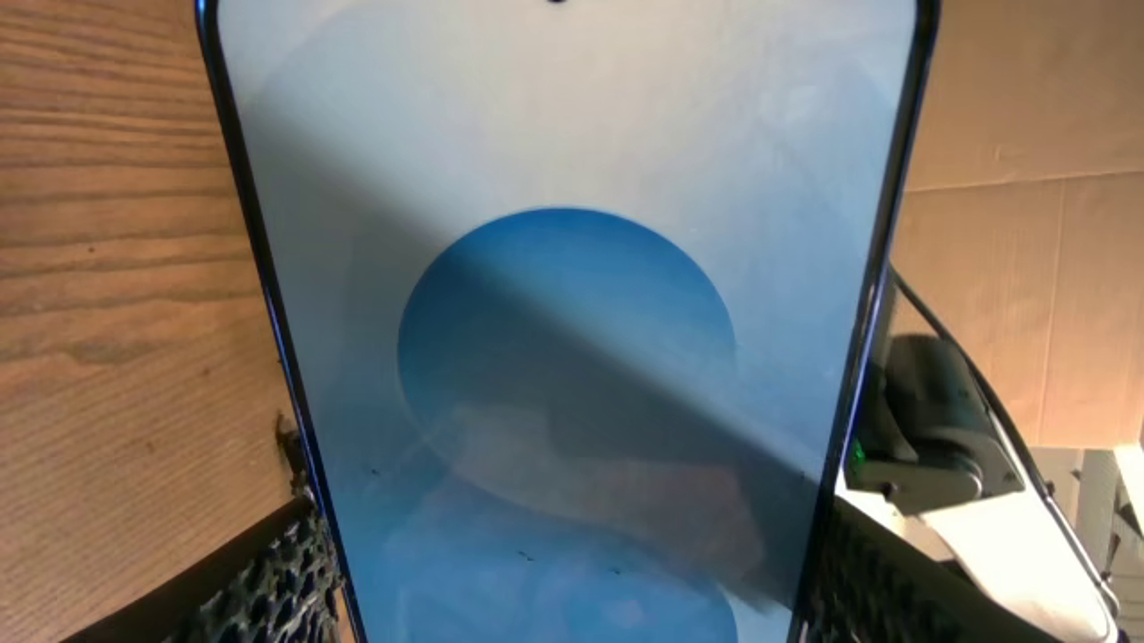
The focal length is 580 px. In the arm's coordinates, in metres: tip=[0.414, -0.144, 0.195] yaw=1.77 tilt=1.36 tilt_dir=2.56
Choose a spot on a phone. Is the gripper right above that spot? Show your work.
Phone: at (569, 186)
Where the gripper would land: left of the image
Gap right in the image ≈ -0.042 m, ignoring height (the point only appears right of the landing spot because of the viewpoint)
Gap up in the image ≈ 0.037 m
Image right, in the arm's axes = (cos(yaw), sin(yaw)) = (cos(1.77), sin(1.77)) = (-0.198, 0.980)
Image up, in the arm's axes = (-sin(yaw), cos(yaw)) = (-0.980, -0.198)
Move = gap right × image right + gap up × image up = -0.042 × (-0.198, 0.980) + 0.037 × (-0.980, -0.198) = (-0.028, -0.048) m
New position = tip + move = (0.414, -0.144) + (-0.028, -0.048) = (0.386, -0.192) m
Length of the move = √((-0.028)² + (-0.048)²) = 0.056 m
Lined up (within 0.02 m)? 0.056 ≥ 0.02, so no
